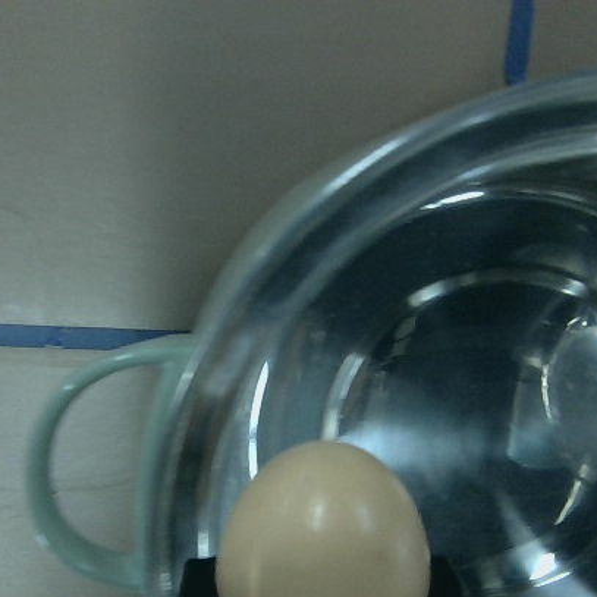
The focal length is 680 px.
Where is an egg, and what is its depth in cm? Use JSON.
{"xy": [324, 558], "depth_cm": 13.4}
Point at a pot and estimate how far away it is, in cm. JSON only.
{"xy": [484, 301], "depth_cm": 25.8}
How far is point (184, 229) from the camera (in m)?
0.295
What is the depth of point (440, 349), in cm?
26.5
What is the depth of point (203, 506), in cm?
18.2
